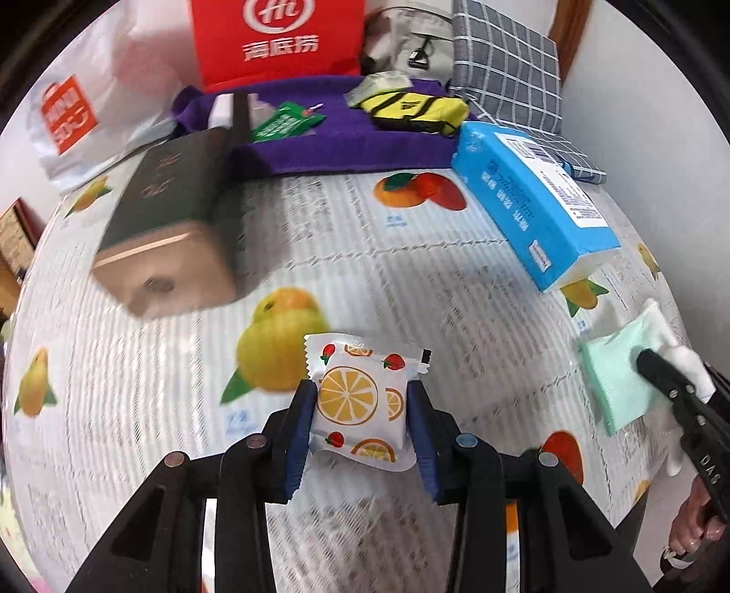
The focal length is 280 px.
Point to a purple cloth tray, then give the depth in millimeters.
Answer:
(338, 151), 200 millimeters

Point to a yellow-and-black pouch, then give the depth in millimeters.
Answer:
(415, 110), 217 millimeters

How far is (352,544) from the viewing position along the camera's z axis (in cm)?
10.6

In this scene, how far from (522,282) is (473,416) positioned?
0.363ft

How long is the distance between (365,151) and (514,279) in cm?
15.8

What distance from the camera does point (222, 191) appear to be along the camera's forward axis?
137 mm

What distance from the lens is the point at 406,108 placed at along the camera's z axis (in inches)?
8.92

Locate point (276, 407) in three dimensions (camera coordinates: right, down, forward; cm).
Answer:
(-4.3, 4.6, 13.4)

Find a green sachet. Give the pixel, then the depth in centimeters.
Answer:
[288, 121], 23.5 centimeters

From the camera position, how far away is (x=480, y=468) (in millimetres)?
62

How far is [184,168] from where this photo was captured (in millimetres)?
126

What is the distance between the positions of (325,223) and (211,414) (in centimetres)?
14.6

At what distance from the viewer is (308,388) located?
11.0cm

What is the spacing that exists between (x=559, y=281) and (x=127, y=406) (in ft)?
0.997

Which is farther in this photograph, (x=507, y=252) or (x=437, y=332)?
(x=507, y=252)

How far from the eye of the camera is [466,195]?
226mm

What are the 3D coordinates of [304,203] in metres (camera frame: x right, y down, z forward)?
(-0.043, -0.088, 0.201)

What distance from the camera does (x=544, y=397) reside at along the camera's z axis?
0.483 ft

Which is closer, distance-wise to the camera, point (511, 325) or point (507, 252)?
point (511, 325)

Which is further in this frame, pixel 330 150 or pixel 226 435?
pixel 330 150
